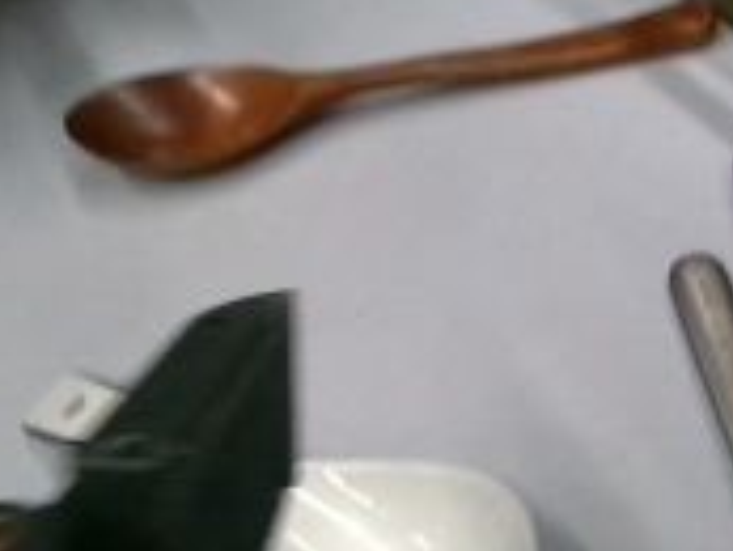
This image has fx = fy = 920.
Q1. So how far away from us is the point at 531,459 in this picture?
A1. Around 18.3 centimeters

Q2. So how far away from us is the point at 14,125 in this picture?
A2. Around 31.4 centimeters

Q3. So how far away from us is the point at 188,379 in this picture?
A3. Around 8.3 centimeters

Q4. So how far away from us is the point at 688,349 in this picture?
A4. Around 18.8 centimeters

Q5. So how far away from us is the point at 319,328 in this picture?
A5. Around 22.2 centimeters

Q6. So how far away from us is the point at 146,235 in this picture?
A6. Around 26.1 centimeters

